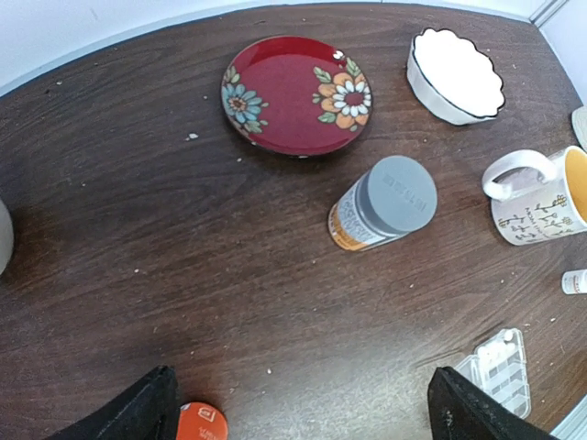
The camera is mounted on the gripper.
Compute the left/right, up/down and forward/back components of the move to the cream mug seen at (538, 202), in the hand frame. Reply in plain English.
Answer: To bring the fingertips to the cream mug seen at (538, 202), the gripper must move 23 centimetres to the right, 1 centimetre up and 17 centimetres forward.
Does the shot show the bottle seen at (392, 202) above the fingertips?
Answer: Yes.
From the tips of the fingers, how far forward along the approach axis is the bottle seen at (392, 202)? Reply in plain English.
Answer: The forward distance from the fingertips along the gripper's axis to the bottle seen at (392, 202) is 12 centimetres.
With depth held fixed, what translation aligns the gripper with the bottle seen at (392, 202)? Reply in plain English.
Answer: The sideways and vertical offset from the gripper's axis to the bottle seen at (392, 202) is 5 centimetres to the right and 2 centimetres up.
